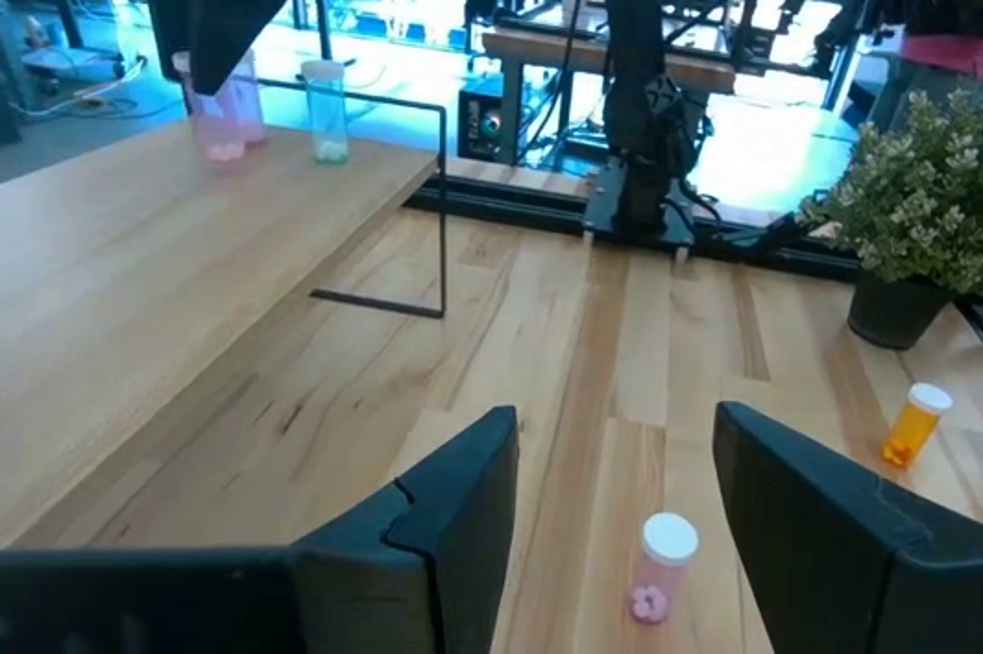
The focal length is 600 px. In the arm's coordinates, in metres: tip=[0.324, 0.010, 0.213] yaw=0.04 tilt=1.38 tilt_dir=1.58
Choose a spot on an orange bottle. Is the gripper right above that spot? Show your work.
Orange bottle: pixel (917, 422)
Going straight down, the gripper lands: below the image
Error right in the image ≈ 0.262 m
Error up in the image ≈ 0.238 m
Image right, in the arm's axes = (cos(yaw), sin(yaw)) = (cos(0.04), sin(0.04)) = (0.999, 0.040)
Image up, in the arm's axes = (-sin(yaw), cos(yaw)) = (-0.040, 0.999)
Move = error right · image right + error up · image up = 0.262 · (0.999, 0.040) + 0.238 · (-0.040, 0.999) = (0.252, 0.248) m
Goal = tip + move = (0.324, 0.010) + (0.252, 0.248) = (0.576, 0.258) m
Distance to move = √(0.252² + 0.248²) = 0.354 m
Lined up (within 0.02 m)? 0.354 ≥ 0.02, so no
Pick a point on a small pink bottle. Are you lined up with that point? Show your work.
Small pink bottle: pixel (667, 532)
Going straight down, the gripper lands: below the image
Error right in the image ≈ 0.062 m
Error up in the image ≈ 0.112 m
Image right, in the arm's axes = (cos(yaw), sin(yaw)) = (cos(0.04), sin(0.04)) = (0.999, 0.040)
Image up, in the arm's axes = (-sin(yaw), cos(yaw)) = (-0.040, 0.999)
Move = error right · image right + error up · image up = 0.062 · (0.999, 0.040) + 0.112 · (-0.040, 0.999) = (0.057, 0.114) m
Goal = tip + move = (0.324, 0.010) + (0.057, 0.114) = (0.381, 0.124) m
Distance to move = √(0.057² + 0.114²) = 0.127 m
Lined up (within 0.02 m)? 0.127 ≥ 0.02, so no
